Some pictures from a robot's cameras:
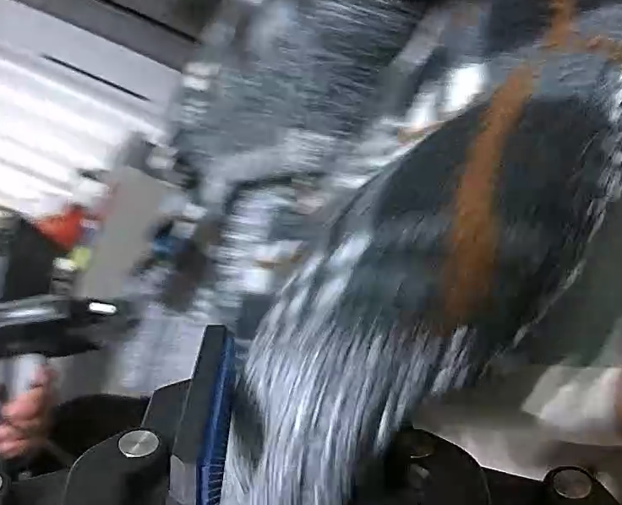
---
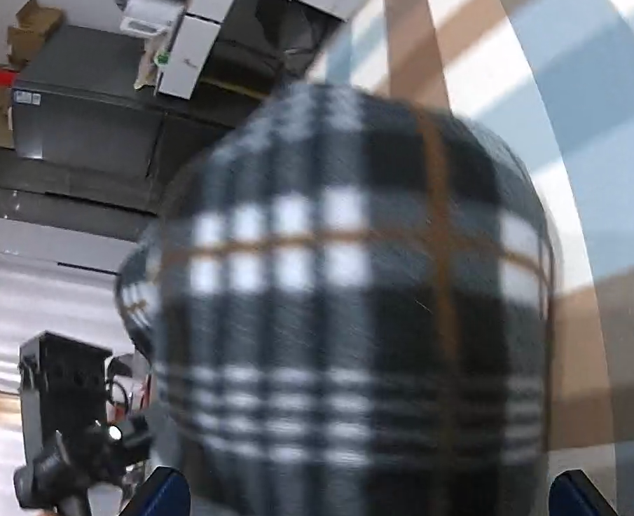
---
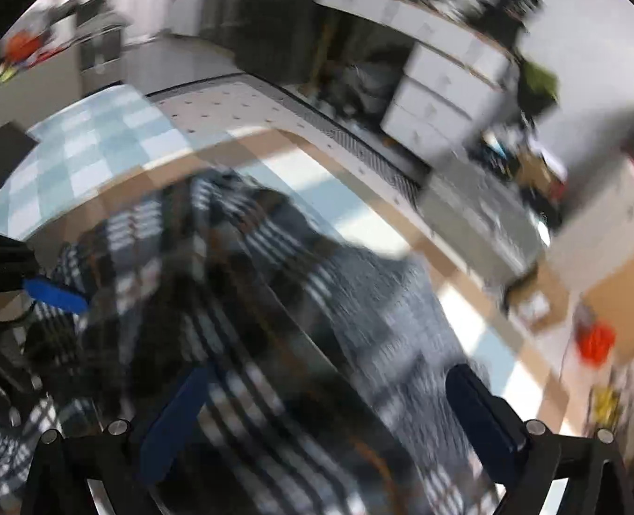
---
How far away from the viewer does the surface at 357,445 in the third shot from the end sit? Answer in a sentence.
That's 8.6cm.
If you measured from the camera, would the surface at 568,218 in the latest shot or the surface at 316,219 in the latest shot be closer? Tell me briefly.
Going with the surface at 316,219 in the latest shot.
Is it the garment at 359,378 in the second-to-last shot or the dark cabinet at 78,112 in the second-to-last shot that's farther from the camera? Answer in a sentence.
The dark cabinet sits farther back.
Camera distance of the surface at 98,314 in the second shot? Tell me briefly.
294.9cm.
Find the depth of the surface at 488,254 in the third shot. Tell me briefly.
Roughly 83.5cm from the viewpoint.
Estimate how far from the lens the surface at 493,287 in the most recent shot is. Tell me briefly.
Depth: 87.4cm.
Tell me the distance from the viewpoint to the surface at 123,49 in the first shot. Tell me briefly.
260.1cm from the camera.
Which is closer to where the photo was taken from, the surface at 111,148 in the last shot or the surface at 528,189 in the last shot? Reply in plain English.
The surface at 111,148 in the last shot, by the look of it.
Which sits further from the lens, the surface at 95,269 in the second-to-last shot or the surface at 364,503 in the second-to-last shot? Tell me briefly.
The surface at 95,269 in the second-to-last shot, by depth.
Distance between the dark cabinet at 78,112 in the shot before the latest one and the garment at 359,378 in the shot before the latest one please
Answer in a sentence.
That's roughly 194.9cm.
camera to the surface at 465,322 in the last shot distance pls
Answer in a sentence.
It's 27.5cm away.
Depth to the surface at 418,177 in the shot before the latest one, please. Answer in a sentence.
The camera is 11.3cm from the surface at 418,177 in the shot before the latest one.
